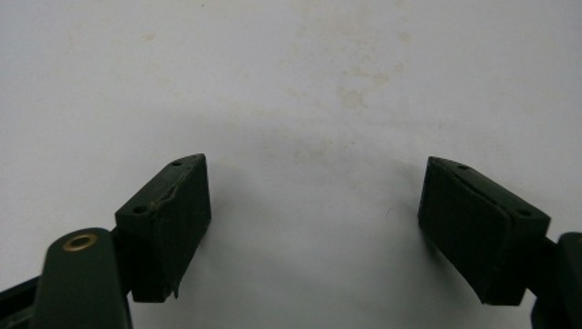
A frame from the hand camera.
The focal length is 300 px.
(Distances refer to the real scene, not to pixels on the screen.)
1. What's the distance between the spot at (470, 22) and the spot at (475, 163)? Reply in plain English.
roughly 3.5 inches
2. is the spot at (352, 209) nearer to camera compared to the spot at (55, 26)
yes
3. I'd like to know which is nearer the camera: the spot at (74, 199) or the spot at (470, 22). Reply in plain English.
It's the spot at (74, 199).
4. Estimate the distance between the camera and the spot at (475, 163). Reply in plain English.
It's 4.7 inches away.
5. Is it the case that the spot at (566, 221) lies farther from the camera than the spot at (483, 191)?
yes
